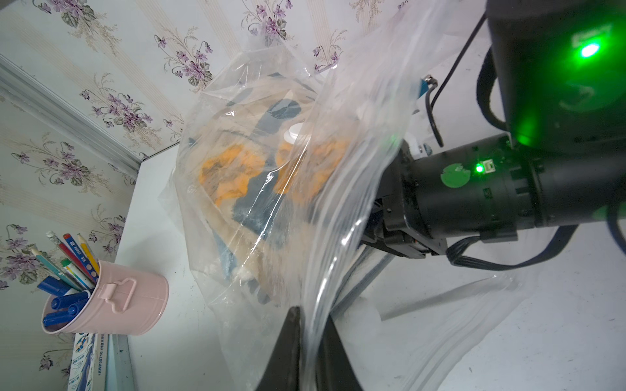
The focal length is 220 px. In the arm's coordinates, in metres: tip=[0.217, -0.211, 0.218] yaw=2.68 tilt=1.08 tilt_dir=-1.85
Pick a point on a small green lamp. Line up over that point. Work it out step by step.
Small green lamp: pixel (480, 168)
Going straight down, the gripper lands at: (365, 335)
Error right in the picture ≈ 0.097 m
Error up in the picture ≈ 0.072 m
Picture right, in the arm's axes = (cos(yaw), sin(yaw)) = (cos(2.68), sin(2.68)) = (-0.895, 0.445)
Picture up, in the arm's axes = (-sin(yaw), cos(yaw)) = (-0.445, -0.895)
Move = error right * picture right + error up * picture up = 0.097 * (-0.895, 0.445) + 0.072 * (-0.445, -0.895) = (-0.119, -0.021) m
Target = tip + move = (0.217, -0.211) + (-0.119, -0.021) = (0.098, -0.232) m
Length of the move = sqrt((-0.119)^2 + (-0.021)^2) = 0.121 m
Already lined up (within 0.02 m)? 0.121 >= 0.02, so no
